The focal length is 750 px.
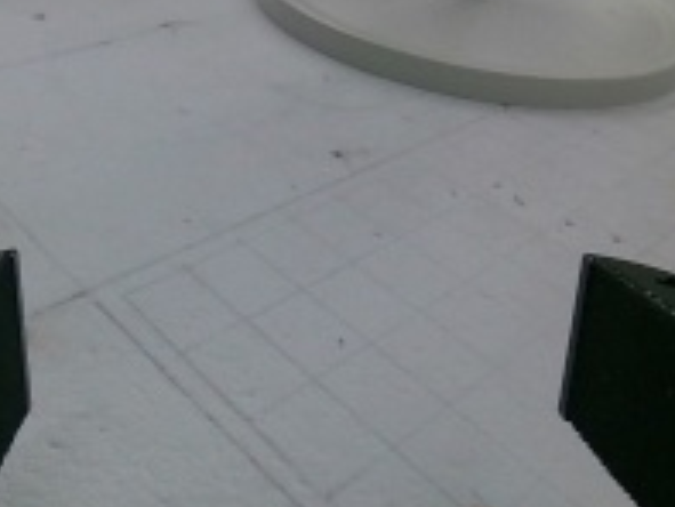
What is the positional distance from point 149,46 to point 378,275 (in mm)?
162

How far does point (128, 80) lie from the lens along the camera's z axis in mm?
277

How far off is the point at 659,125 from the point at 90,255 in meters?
0.237

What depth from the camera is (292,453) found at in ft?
0.499

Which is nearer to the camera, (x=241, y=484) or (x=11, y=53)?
(x=241, y=484)

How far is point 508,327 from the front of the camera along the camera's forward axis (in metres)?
0.199

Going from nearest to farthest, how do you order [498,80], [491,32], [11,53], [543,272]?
[543,272]
[11,53]
[498,80]
[491,32]

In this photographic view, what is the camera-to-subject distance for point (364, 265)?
8.23 inches

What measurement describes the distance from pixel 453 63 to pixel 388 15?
0.171 feet

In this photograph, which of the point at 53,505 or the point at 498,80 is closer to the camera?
the point at 53,505

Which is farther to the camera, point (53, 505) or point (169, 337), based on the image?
point (169, 337)

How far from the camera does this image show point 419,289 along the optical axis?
20.5 cm

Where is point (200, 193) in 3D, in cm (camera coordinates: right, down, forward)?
(-4.2, -1.8, 22.3)

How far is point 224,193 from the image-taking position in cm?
22.5

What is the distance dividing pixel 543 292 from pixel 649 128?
0.136 m

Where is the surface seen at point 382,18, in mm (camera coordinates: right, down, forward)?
(18, -103, 335)

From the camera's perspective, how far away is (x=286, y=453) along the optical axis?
152 mm

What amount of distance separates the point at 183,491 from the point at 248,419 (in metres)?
0.023

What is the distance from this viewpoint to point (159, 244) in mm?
200

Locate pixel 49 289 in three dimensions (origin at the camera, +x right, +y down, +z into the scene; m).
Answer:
(-0.072, 0.009, 0.177)

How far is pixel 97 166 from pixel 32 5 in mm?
144

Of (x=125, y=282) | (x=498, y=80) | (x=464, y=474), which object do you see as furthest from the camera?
(x=498, y=80)

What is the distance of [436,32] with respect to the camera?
1.081 feet
